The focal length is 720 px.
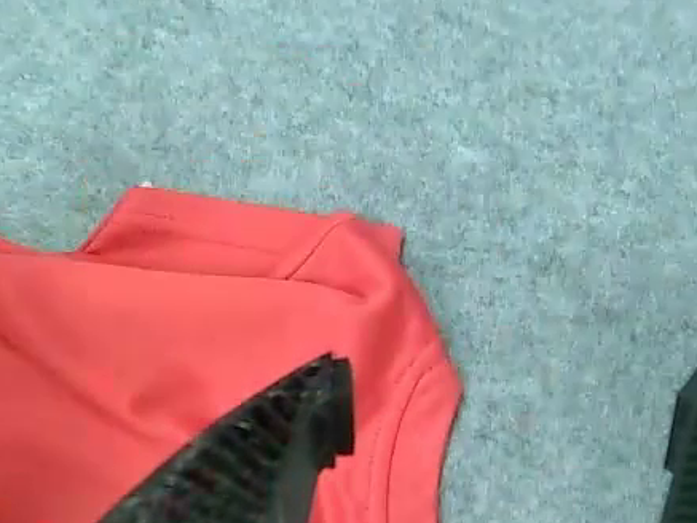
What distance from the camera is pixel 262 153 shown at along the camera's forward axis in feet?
0.960

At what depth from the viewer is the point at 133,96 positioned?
298 mm

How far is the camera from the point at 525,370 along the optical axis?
0.274 metres

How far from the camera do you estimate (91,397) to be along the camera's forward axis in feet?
0.849

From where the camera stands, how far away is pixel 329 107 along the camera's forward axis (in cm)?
29.7

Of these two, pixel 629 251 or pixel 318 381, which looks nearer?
pixel 318 381

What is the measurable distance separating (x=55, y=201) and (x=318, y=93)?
0.367 ft

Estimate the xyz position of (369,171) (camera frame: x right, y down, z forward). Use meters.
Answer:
(0.008, -0.036, 0.291)

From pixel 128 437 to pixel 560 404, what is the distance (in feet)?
0.518

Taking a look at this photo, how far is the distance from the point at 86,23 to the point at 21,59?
0.098ft

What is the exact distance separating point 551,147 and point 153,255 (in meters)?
0.163

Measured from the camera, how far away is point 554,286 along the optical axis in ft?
0.923

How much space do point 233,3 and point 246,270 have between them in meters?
0.118

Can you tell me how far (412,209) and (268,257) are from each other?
0.198ft

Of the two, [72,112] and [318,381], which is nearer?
[318,381]

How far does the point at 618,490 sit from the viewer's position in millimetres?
265

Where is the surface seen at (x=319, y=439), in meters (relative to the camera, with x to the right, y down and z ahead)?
(-0.005, 0.029, 0.119)

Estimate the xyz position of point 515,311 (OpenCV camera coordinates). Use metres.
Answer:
(0.065, 0.020, 0.279)

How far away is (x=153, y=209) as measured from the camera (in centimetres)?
27.7

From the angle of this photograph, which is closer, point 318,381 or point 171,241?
point 318,381

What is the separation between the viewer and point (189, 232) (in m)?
0.276
